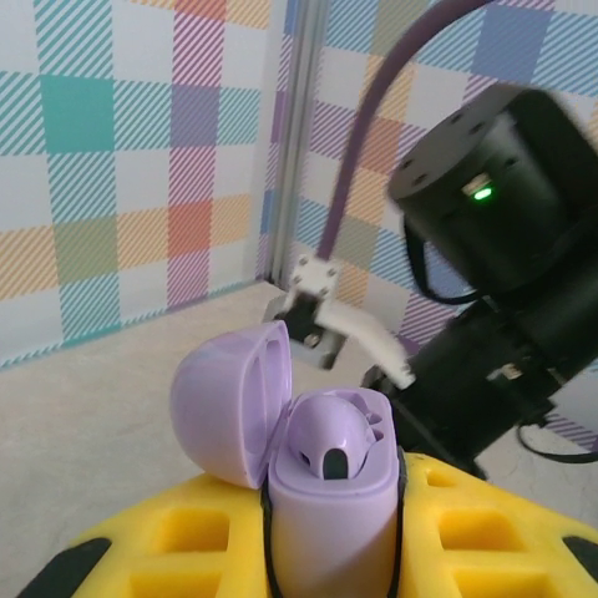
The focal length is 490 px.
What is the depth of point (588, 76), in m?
0.616
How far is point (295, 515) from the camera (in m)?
0.067
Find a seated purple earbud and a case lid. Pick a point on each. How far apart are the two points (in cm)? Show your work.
Seated purple earbud: at (329, 432), depth ≈ 7.1 cm
Case lid: at (232, 385), depth ≈ 6.8 cm
Gap across the image ≈ 1.5 cm
Depth gap = 7.1 - 6.8 = 0.3 cm
Straight-line distance = sqrt(gap across the image^2 + depth gap^2) = sqrt(1.5^2 + 0.3^2) = 1.5 cm
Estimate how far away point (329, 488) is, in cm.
6.7
